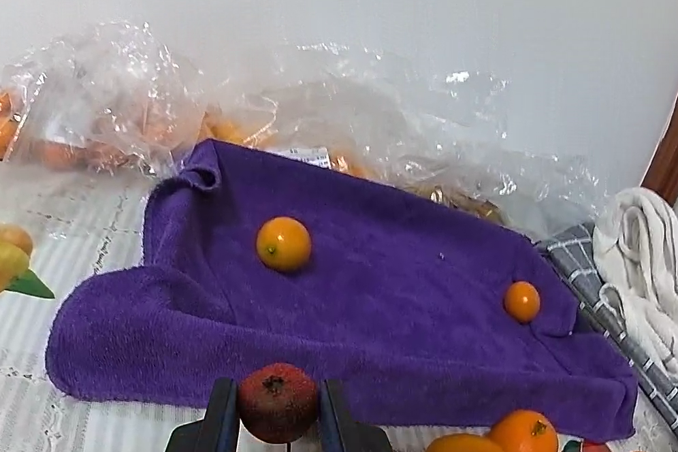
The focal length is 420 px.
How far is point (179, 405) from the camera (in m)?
0.170
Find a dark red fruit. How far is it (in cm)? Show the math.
Position in the image: (278, 402)
Edges: (278, 363), (278, 444)
Size in the image = 444 − 363 = 81 px
Physical size ≈ 2.3 cm
Distance = focal length × physical size / size in the image = 420 × 2.3 / 81 = 11.9 cm
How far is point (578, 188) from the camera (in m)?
0.355
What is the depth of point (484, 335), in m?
0.271
